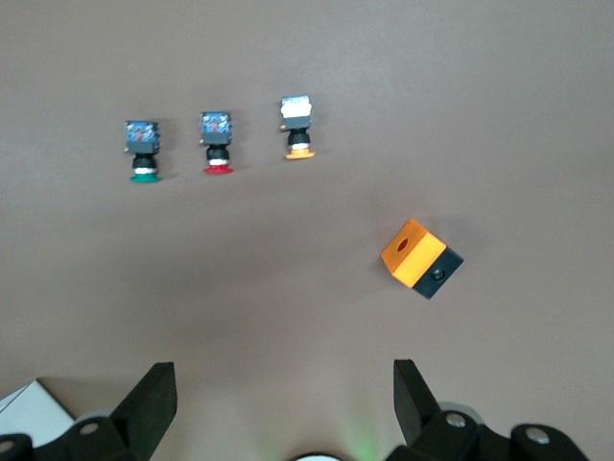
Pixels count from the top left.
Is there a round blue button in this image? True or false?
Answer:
false
Is an orange box in the frame? True or false?
Answer:
true
